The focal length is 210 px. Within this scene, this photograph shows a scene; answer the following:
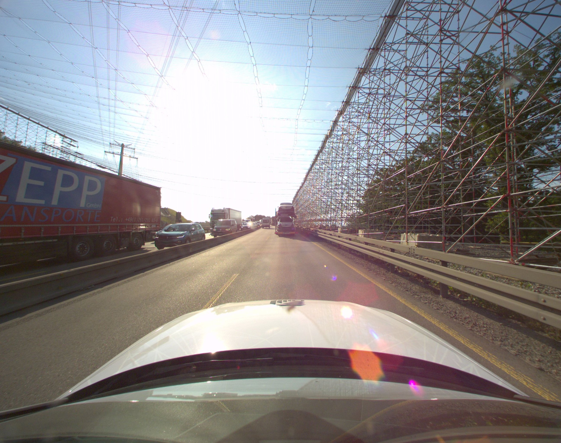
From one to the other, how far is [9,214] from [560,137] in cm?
1617

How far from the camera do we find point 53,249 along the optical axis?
7405mm

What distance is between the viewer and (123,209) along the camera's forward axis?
11071mm

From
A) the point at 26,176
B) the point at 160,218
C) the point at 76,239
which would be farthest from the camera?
the point at 160,218

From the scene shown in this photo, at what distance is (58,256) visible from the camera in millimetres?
7724

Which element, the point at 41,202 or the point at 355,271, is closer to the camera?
the point at 355,271

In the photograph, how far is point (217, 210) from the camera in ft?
105

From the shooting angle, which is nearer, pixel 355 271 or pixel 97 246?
pixel 355 271

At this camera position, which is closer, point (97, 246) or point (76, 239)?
point (76, 239)

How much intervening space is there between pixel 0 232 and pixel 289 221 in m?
18.9

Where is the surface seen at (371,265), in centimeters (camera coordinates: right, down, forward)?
(298, 152, 718)

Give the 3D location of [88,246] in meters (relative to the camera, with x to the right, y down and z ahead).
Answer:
(-8.53, 1.11, 9.14)

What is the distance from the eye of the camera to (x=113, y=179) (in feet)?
34.3

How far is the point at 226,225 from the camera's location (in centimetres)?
2335

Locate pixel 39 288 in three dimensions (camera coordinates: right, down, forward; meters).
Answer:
(-4.75, 1.31, 4.08)

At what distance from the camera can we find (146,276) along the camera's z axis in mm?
6026

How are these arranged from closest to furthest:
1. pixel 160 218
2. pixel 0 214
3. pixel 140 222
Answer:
1. pixel 0 214
2. pixel 140 222
3. pixel 160 218

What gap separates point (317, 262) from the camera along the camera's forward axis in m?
7.89

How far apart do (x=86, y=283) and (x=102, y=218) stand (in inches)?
244

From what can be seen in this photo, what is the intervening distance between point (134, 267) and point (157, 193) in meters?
8.86

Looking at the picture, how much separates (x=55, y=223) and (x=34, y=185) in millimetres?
1433

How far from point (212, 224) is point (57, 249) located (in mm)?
24362

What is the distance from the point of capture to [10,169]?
6476mm
